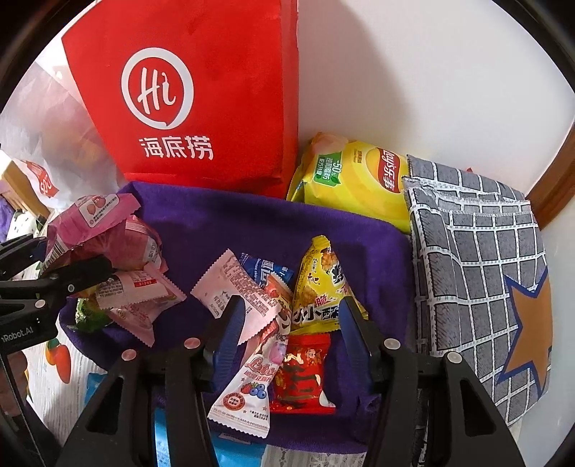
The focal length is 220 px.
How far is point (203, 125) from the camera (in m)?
0.154
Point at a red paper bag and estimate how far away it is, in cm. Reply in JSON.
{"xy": [188, 89], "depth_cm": 12.4}
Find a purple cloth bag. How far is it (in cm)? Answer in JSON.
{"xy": [196, 222], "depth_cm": 23.2}
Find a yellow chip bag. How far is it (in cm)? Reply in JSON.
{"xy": [322, 282], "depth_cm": 15.7}
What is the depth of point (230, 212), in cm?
22.8
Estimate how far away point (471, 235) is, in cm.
19.8
